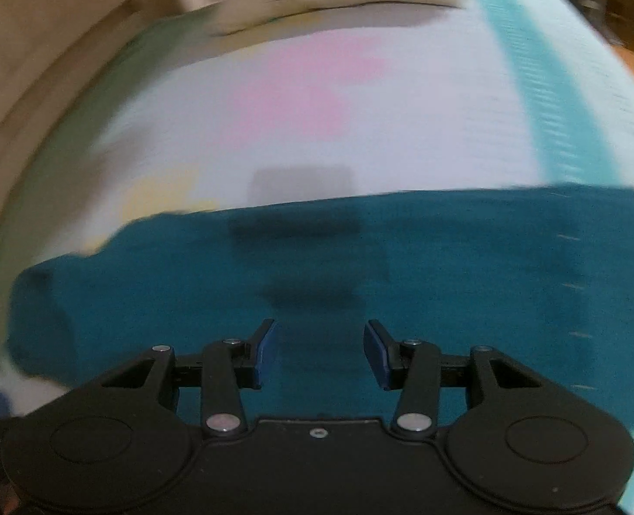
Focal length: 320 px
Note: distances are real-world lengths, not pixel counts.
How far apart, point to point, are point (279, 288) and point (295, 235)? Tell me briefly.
I'd say 4.9 centimetres.

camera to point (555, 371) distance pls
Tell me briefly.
Depth: 16.9 centimetres.

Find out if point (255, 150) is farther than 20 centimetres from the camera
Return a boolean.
true

